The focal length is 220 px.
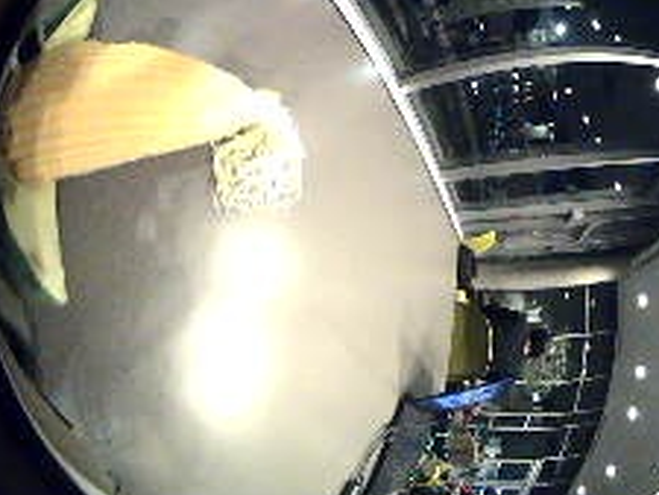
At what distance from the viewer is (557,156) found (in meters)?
1.304

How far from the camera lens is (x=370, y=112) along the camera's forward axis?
0.295 metres

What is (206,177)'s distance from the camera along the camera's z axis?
0.458 ft

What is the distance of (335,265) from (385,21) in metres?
1.733

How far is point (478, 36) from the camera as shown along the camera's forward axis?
2.731 ft

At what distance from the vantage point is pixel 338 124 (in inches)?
9.48

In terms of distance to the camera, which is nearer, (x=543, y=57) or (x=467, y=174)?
(x=543, y=57)

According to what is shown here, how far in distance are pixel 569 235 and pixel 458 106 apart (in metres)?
3.119

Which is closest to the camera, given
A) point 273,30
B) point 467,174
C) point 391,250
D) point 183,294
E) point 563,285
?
point 183,294

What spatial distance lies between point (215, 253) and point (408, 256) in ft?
1.167

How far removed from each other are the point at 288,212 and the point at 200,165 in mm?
84

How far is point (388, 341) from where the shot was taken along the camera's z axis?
0.350 m

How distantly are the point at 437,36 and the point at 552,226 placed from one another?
124.66 inches

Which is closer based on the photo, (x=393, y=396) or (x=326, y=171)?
(x=326, y=171)

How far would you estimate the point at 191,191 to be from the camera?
0.436 ft

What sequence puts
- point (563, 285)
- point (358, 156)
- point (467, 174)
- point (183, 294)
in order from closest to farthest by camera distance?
1. point (183, 294)
2. point (358, 156)
3. point (467, 174)
4. point (563, 285)

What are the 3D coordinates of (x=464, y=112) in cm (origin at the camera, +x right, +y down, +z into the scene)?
(156.8, -160.5, 198.4)

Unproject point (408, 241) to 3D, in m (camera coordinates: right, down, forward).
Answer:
(0.154, -0.010, 0.412)

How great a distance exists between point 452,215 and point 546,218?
1.659 metres

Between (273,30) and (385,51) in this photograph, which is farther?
(385,51)

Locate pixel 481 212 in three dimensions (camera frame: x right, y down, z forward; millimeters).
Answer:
(2224, -477, 2699)

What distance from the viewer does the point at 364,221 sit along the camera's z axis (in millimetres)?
292

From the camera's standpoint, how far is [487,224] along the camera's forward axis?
114.85 inches
